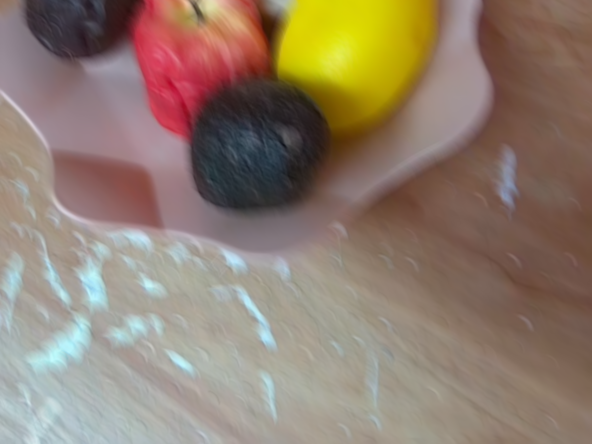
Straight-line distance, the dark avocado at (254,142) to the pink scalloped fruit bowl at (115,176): 96 mm.
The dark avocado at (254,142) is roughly 57 mm across.
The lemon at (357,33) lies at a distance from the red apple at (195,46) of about 72 mm.
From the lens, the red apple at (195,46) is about 257 mm away.
